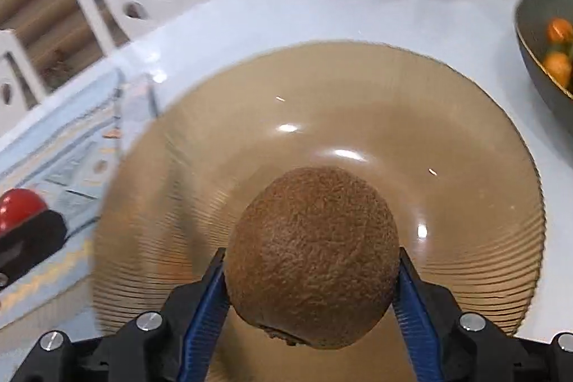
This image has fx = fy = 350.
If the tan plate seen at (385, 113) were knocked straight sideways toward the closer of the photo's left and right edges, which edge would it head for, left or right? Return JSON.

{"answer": "right"}

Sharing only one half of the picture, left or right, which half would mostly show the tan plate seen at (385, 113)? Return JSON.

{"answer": "right"}

